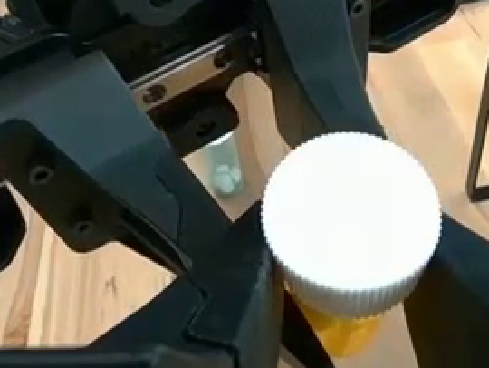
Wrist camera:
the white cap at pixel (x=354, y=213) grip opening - 0.026 meters
